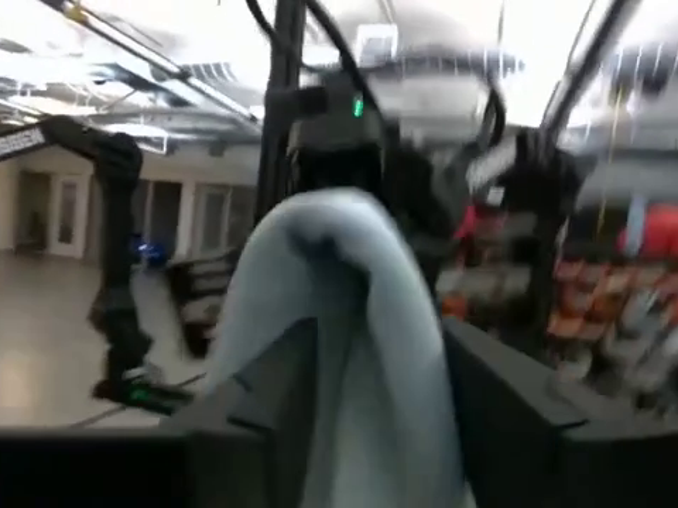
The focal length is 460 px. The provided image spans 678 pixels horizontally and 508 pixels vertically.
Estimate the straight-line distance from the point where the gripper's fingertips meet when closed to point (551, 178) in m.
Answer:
0.469

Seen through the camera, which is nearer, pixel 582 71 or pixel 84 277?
pixel 582 71

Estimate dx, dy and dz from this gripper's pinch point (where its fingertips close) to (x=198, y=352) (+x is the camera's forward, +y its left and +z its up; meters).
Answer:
(0.129, 0.082, -0.032)

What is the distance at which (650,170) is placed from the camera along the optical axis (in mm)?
4102

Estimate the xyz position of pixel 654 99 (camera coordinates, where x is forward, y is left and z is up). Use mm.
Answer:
(3955, -2722, 1335)

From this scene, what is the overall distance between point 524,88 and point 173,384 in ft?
12.929

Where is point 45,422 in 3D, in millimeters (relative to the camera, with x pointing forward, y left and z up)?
(2392, 1573, -905)

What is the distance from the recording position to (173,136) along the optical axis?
5040 millimetres

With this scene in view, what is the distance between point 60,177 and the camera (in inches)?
203.54

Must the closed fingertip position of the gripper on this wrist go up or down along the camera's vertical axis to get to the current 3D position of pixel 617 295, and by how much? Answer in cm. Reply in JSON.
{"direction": "down", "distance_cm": 16.3}

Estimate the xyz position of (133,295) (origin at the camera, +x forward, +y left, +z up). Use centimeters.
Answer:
(73.0, 33.3, -6.7)

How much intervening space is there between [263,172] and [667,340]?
2.038m

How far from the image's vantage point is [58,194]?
16.957ft

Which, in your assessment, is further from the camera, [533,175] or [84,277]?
[84,277]

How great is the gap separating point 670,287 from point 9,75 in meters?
5.582

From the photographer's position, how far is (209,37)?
13.371 feet

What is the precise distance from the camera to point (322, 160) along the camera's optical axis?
225 millimetres

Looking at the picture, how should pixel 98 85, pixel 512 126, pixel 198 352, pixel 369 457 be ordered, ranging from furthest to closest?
1. pixel 98 85
2. pixel 512 126
3. pixel 198 352
4. pixel 369 457

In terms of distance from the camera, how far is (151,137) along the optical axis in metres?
5.030

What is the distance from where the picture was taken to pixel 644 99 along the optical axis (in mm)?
3986

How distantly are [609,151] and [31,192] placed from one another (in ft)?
19.926

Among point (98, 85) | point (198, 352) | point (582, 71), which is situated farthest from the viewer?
point (98, 85)

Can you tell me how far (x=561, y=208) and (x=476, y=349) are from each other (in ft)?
1.613

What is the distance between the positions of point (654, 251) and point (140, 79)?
455.1 cm

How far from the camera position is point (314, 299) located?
101 mm

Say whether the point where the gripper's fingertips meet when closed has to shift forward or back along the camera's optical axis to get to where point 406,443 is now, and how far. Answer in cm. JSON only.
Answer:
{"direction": "back", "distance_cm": 2.1}

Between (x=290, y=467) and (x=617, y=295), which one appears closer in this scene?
(x=290, y=467)
